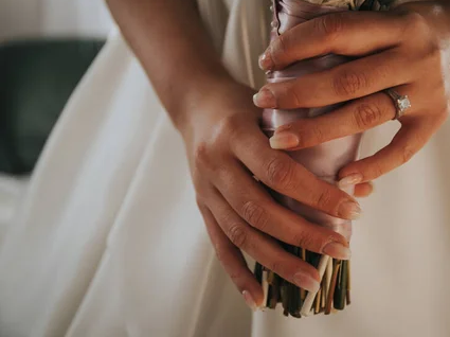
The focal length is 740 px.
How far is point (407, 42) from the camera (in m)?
0.52
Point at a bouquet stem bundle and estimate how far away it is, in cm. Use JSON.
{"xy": [315, 163], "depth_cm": 52.6}
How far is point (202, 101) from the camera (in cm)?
58.9
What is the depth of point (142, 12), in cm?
65.1
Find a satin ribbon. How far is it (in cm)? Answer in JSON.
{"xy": [282, 117], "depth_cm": 52.8}
